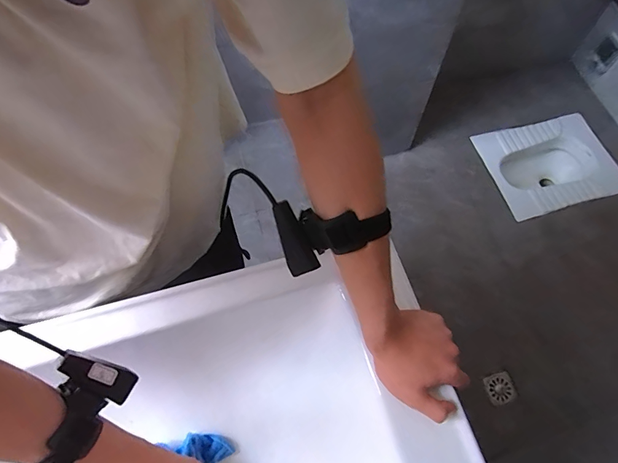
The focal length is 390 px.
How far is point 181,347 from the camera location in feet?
1.712

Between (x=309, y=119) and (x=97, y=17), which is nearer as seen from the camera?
(x=97, y=17)

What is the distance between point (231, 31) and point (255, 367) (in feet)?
1.263

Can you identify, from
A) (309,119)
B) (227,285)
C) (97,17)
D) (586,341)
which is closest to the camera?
(97,17)

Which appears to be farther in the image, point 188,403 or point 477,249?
point 477,249

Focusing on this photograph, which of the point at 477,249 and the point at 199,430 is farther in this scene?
the point at 477,249

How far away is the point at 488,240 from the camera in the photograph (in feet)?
4.373

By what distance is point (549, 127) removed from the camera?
4.644 ft

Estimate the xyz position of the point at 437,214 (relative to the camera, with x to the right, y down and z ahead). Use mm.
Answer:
(452, -57, 1353)

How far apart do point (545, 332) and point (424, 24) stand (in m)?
0.991

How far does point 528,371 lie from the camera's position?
112.9cm

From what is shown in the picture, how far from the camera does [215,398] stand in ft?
1.662

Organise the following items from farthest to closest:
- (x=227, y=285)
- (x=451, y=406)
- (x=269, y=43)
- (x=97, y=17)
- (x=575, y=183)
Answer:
(x=575, y=183) → (x=227, y=285) → (x=451, y=406) → (x=269, y=43) → (x=97, y=17)

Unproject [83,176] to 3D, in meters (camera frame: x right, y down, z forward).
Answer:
(-0.190, -0.046, 0.348)

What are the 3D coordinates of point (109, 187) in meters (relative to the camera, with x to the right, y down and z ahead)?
(-0.179, -0.039, 0.368)

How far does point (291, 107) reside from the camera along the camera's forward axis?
11.86 inches

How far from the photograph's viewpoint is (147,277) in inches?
20.19

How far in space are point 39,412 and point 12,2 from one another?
288 mm

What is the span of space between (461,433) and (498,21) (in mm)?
1417

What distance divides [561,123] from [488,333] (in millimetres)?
826

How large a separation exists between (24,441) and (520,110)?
64.43 inches

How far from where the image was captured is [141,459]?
38.1 cm

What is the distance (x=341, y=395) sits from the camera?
452mm
